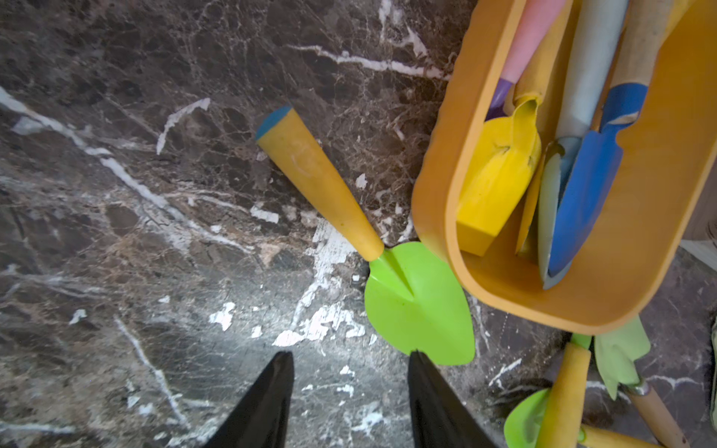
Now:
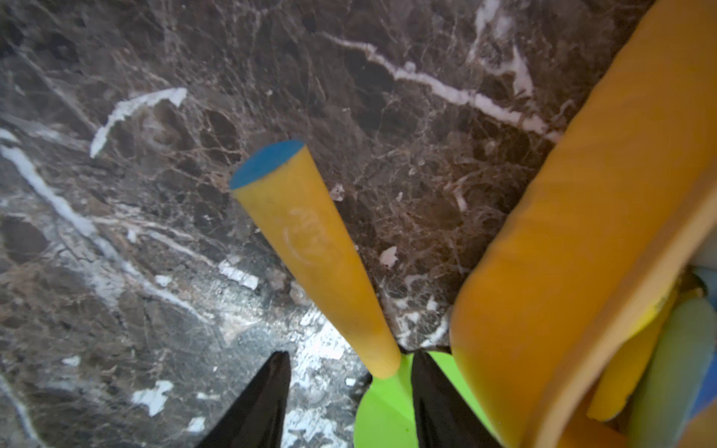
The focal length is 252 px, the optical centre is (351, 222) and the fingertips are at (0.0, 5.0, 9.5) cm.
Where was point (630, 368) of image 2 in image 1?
[530, 207]
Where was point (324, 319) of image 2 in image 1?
[327, 234]
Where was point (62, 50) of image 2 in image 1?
[131, 90]
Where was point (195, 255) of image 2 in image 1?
[233, 206]
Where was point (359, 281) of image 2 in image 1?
[342, 185]
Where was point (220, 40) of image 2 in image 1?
[225, 63]
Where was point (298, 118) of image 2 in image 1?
[282, 101]
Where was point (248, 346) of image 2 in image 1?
[281, 265]
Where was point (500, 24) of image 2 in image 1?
[395, 15]
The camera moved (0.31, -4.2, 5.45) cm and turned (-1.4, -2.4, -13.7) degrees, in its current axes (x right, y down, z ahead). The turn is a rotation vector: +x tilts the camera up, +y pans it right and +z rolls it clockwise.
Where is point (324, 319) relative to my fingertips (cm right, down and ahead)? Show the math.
Same point in image 1: (327, 234)
Lens distortion: small
With the camera's turn undone = (327, 234) rotated by (1.4, 2.4, 13.7) degrees = (336, 223)
Disparity in y = 223 − 319 = -96 px
Pixels from centre = 223 − 222 = 1 px
Depth = (focal length × move down − pixels from centre × move ahead) / disparity = (252 × (-4.2) − 1 × 5.45) / (-96) = (-1058.4 − 5.45) / (-96) = -1063.85 / (-96) = 11.1 cm
Right of the camera ≈ -1.2 cm
Down from the camera ≈ 4.0 cm
Offset = (right, down, depth) − fingertips = (-1.2, 4.0, 11.1) − (0.0, 5.0, 9.5) = (-1.2, -1.0, 1.6) cm
Would the fingertips close on that exact spot? no
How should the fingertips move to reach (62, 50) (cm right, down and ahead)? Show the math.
Same point in image 1: (131, 90)
Lens distortion: small
With the camera's turn undone = (131, 90) rotated by (1.4, 2.4, 13.7) degrees = (183, 40)
Disparity in x = 183 − 62 = 121 px
Pixels from centre = 183 − 351 = -168 px
Depth = (focal length × move right − pixels from centre × move ahead) / disparity = (252 × 0.31 − (-168) × 5.45) / 121 = (78.12 − (-915.6)) / 121 = 993.72 / 121 = 8.2 cm
Right of the camera ≈ -9.5 cm
Down from the camera ≈ -5.3 cm
Offset = (right, down, depth) − fingertips = (-9.5, -5.3, 8.2) − (0.0, 5.0, 9.5) = (-9.5, -10.3, -1.3) cm
Would the fingertips close on that exact spot? no
